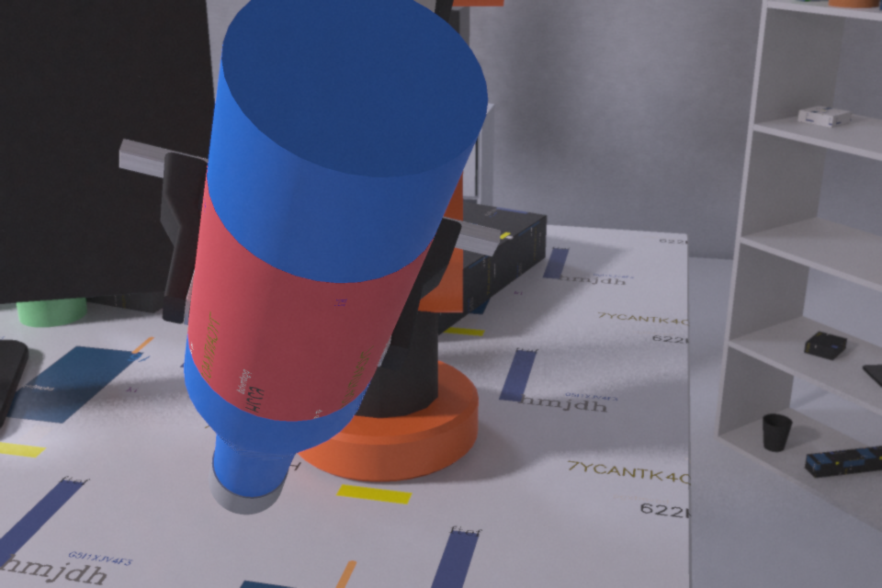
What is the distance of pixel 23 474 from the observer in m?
0.690

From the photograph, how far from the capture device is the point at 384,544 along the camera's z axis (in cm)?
61.6

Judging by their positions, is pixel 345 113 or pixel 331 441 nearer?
pixel 345 113

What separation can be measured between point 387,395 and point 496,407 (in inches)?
4.84

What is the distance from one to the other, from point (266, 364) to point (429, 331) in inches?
16.26

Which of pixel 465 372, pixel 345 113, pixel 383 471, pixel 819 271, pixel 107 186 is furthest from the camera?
pixel 819 271

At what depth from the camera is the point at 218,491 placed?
15.51 inches

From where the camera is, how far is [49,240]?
761 millimetres

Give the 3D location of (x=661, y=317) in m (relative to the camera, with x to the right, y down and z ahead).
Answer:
(0.203, 0.022, 0.936)

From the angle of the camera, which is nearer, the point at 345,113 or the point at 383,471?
the point at 345,113

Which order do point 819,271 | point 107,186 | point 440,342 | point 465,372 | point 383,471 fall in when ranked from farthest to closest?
point 819,271
point 440,342
point 465,372
point 107,186
point 383,471

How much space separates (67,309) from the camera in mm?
921

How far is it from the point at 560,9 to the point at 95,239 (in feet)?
10.101

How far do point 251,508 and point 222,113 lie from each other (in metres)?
0.217

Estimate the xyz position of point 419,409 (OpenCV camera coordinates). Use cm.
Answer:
(-1.5, 7.9, 69.9)

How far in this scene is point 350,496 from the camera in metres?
0.664

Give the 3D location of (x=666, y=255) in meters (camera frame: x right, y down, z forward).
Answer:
(0.242, -0.041, 1.090)

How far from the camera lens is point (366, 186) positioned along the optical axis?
21.2 centimetres

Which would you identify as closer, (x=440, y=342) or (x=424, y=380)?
(x=424, y=380)

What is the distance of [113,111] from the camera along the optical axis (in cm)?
73.7

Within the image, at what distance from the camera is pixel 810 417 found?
269.2cm

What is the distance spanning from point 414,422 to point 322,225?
0.472m
